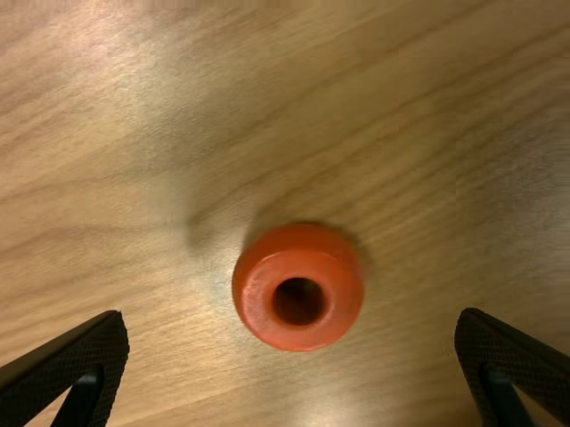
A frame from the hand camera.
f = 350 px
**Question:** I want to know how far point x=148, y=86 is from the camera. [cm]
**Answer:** 10.7 cm.

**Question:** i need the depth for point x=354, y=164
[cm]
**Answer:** 11.3 cm.

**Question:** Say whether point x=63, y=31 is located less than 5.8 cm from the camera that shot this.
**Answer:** Nope.

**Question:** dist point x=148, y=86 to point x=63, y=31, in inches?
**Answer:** 1.1 in.

